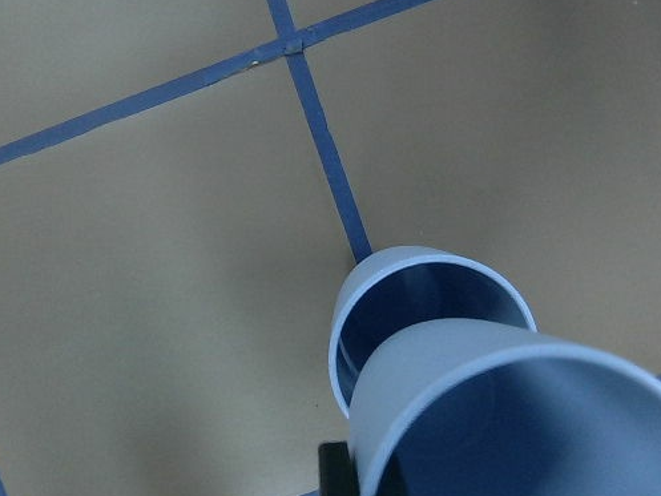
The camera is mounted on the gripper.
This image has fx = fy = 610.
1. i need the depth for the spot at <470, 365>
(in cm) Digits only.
15.2
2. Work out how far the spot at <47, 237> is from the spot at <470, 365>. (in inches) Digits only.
10.6
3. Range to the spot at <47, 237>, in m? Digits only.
0.339
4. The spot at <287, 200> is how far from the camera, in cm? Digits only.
33.5
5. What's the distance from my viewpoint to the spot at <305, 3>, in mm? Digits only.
331
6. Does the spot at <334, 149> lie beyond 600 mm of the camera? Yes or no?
no
